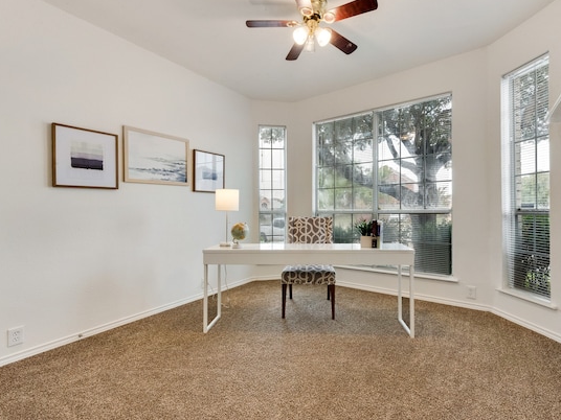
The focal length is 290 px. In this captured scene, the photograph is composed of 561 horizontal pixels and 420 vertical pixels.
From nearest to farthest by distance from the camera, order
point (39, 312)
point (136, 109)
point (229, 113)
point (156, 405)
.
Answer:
point (156, 405), point (39, 312), point (136, 109), point (229, 113)

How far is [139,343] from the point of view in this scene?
96.5 inches

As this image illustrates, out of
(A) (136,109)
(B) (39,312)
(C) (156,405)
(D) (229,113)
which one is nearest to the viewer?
(C) (156,405)

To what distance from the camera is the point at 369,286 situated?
384cm

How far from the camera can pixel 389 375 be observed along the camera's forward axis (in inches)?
73.2

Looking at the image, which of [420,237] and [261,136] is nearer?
[420,237]

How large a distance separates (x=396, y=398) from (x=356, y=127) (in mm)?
3326

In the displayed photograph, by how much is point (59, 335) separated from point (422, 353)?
2.86 m

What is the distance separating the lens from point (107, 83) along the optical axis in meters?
2.76

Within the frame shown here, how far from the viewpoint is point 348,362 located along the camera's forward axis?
80.6 inches

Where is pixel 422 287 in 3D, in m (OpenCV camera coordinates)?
(1.71, 0.94, 3.41)

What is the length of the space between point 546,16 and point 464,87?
848mm

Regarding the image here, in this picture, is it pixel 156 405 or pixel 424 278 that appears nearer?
pixel 156 405

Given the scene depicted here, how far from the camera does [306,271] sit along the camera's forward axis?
9.57 ft

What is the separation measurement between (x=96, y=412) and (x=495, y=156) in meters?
3.79

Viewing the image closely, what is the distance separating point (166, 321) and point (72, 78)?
233 centimetres

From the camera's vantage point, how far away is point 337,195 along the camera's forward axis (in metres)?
4.25

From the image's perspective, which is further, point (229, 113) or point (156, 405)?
point (229, 113)

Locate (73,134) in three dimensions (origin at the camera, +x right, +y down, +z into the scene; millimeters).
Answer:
(-1725, -638, 2517)

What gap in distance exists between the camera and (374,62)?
327cm

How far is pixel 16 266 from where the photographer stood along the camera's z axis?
2219mm

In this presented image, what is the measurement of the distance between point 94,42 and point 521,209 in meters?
4.25

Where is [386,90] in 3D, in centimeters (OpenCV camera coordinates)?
(138, -155, 366)
